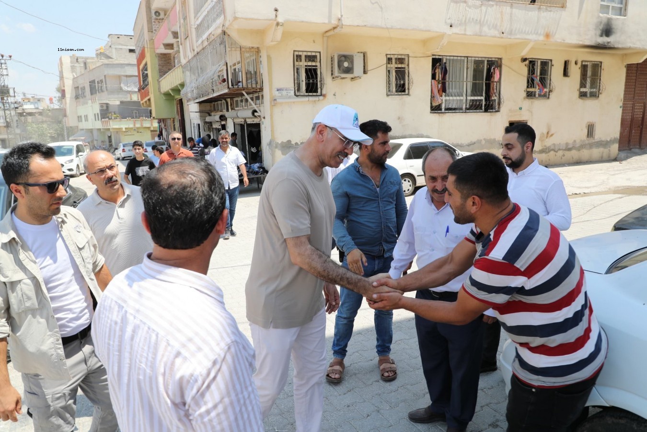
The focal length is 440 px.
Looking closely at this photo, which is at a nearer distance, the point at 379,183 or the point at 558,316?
the point at 558,316

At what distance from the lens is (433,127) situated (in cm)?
1538

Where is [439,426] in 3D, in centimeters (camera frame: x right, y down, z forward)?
(79, 143, 299)

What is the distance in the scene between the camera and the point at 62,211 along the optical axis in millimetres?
2461

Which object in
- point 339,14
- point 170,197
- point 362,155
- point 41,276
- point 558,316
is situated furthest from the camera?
point 339,14

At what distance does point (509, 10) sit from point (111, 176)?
15462 mm

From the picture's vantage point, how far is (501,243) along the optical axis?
1848mm

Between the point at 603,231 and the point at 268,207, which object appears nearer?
the point at 268,207

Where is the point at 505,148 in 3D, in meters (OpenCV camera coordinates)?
(1.54, -0.57, 3.69)

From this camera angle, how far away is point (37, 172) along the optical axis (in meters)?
2.20

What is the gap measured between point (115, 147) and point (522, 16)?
49.5 meters

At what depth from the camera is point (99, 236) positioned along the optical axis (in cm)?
287

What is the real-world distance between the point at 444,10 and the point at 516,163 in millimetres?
12052

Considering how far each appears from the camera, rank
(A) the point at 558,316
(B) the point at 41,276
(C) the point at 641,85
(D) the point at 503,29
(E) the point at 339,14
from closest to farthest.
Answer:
(A) the point at 558,316, (B) the point at 41,276, (E) the point at 339,14, (D) the point at 503,29, (C) the point at 641,85

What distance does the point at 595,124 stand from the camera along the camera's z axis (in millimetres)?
18031

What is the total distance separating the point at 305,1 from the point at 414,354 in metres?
10.9

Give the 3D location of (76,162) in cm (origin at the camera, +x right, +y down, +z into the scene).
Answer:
(-1111, -238, 1972)

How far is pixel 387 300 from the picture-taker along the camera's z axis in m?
2.55

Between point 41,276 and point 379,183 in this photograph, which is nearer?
point 41,276

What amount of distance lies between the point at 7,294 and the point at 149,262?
4.52ft

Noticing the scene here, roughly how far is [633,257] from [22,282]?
3463mm

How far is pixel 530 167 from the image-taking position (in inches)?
139

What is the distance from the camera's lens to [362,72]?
13.7 m
